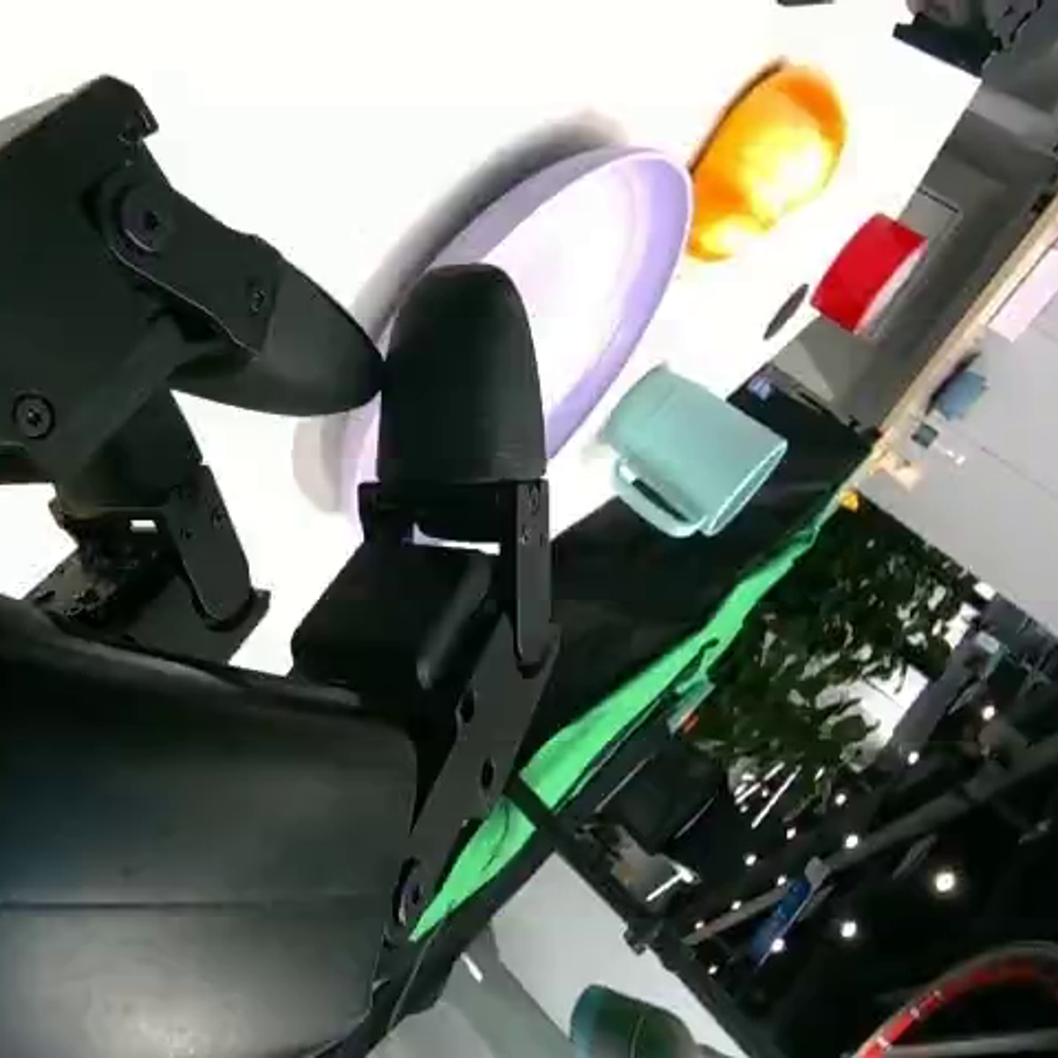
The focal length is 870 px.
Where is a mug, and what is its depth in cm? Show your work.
Position in the image: (695, 457)
Endpoints: (642, 517), (720, 400)
Apparent size = √((720 − 642)² + (517 − 400)²) = 141 px
True size ≈ 9.3 cm
Distance from the camera = focal length × true size ÷ apparent size = 870 × 9.3 ÷ 141 = 57.4 cm
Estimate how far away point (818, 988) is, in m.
5.085
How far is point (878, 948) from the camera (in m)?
4.911
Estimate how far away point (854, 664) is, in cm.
406.7
